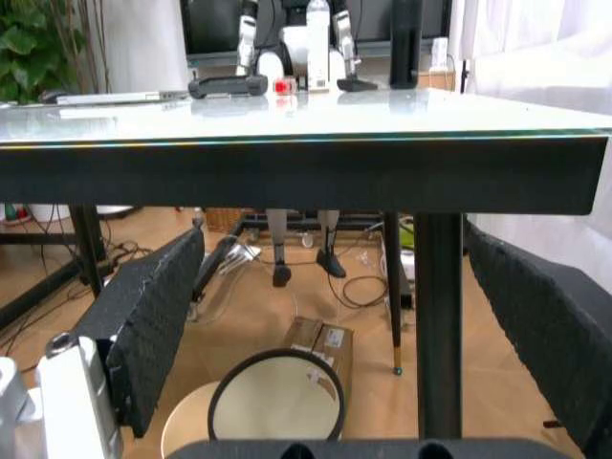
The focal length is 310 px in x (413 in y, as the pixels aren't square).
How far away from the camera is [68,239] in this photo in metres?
2.261

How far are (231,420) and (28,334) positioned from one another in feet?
4.807

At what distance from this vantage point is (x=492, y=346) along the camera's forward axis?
1220 millimetres

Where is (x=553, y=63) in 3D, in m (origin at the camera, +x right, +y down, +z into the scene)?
(0.941, -0.467, 1.151)

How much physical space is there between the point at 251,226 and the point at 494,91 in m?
1.504

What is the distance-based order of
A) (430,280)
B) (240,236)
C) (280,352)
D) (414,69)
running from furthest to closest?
(240,236)
(414,69)
(280,352)
(430,280)

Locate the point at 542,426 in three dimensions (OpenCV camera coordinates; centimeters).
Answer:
(73.3, 44.8, 93.3)

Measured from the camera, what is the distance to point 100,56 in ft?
9.048

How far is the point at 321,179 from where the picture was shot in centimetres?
23.5

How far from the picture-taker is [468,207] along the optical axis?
8.96 inches

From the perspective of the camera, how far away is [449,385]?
0.335 meters

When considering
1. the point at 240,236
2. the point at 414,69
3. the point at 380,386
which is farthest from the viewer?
the point at 240,236

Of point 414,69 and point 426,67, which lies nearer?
point 414,69

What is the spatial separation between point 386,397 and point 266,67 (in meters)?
0.954

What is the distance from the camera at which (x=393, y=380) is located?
114.2 cm

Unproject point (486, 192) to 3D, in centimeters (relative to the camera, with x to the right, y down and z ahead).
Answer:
(13.1, -2.0, 21.9)

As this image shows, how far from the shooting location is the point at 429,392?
0.341 m

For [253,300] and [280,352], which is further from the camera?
[253,300]

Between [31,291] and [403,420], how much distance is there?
1.861 metres

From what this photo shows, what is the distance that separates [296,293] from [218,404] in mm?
1134

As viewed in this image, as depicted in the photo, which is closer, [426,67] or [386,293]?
[386,293]

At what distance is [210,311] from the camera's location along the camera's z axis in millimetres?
1558

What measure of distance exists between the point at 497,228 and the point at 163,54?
269.3cm
